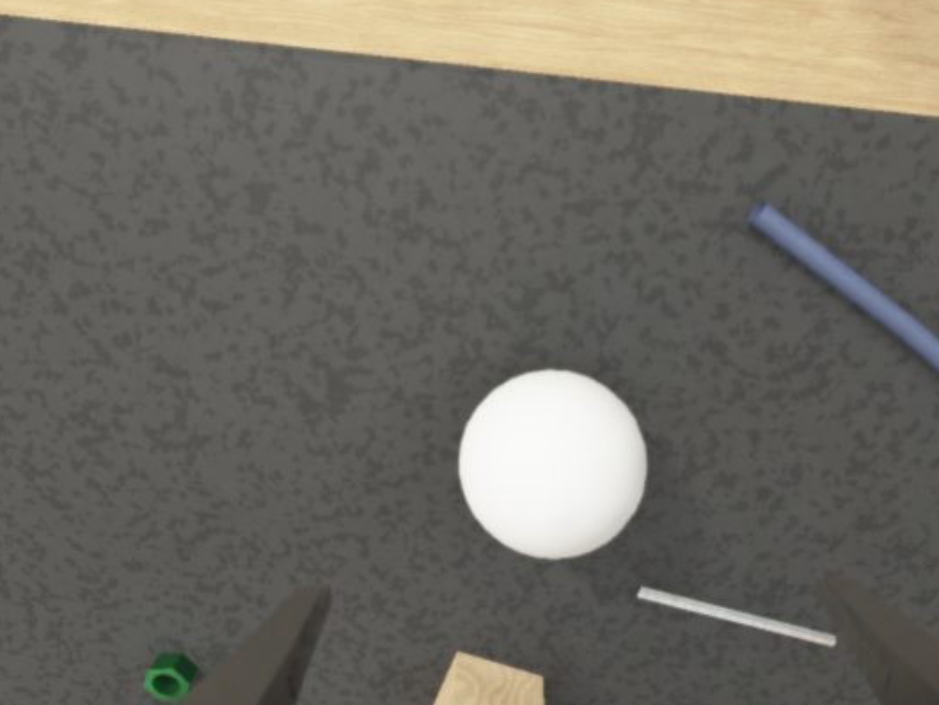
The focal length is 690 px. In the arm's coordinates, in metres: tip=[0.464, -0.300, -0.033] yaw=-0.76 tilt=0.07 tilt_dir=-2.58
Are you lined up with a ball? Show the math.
Ball: pixel (552, 464)
Where the gripper would land: (563, 527)
Gap right in the image ≈ -0.002 m
Gap up in the image ≈ 0.013 m
Image right, in the arm's axes = (cos(yaw), sin(yaw)) = (cos(-0.76), sin(-0.76)) = (0.725, -0.689)
Image up, in the arm's axes = (-sin(yaw), cos(yaw)) = (0.689, 0.725)
Move = gap right · image right + gap up · image up = -0.002 · (0.725, -0.689) + 0.013 · (0.689, 0.725) = (0.008, 0.011) m
Target = tip + move = (0.464, -0.300) + (0.008, 0.011) = (0.472, -0.289) m
Length of the move = √(0.008² + 0.011²) = 0.014 m
Lined up (within 0.02 m)? 0.014 < 0.02, so yes
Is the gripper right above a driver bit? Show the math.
Driver bit: pixel (735, 615)
Where the gripper would land: (563, 527)
Gap right in the image ≈ 0.053 m
Gap up in the image ≈ -0.059 m
Image right, in the arm's axes = (cos(yaw), sin(yaw)) = (cos(-0.76), sin(-0.76)) = (0.725, -0.689)
Image up, in the arm's axes = (-sin(yaw), cos(yaw)) = (0.689, 0.725)
Move = gap right · image right + gap up · image up = 0.053 · (0.725, -0.689) + (-0.059) · (0.689, 0.725) = (-0.002, -0.079) m
Target = tip + move = (0.464, -0.300) + (-0.002, -0.079) = (0.462, -0.379) m
Length of the move = √((-0.002)² + (-0.079)²) = 0.079 m
Lined up (within 0.02 m)? 0.079 ≥ 0.02, so no
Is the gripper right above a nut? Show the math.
Nut: pixel (165, 682)
Where the gripper would land: (563, 527)
Gap right in the image ≈ -0.121 m
Gap up in the image ≈ -0.085 m
Image right, in the arm's axes = (cos(yaw), sin(yaw)) = (cos(-0.76), sin(-0.76)) = (0.725, -0.689)
Image up, in the arm's axes = (-sin(yaw), cos(yaw)) = (0.689, 0.725)
Move = gap right · image right + gap up · image up = -0.121 · (0.725, -0.689) + (-0.085) · (0.689, 0.725) = (-0.146, 0.022) m
Target = tip + move = (0.464, -0.300) + (-0.146, 0.022) = (0.318, -0.278) m
Length of the move = √((-0.146)² + 0.022²) = 0.148 m
Lined up (within 0.02 m)? 0.148 ≥ 0.02, so no
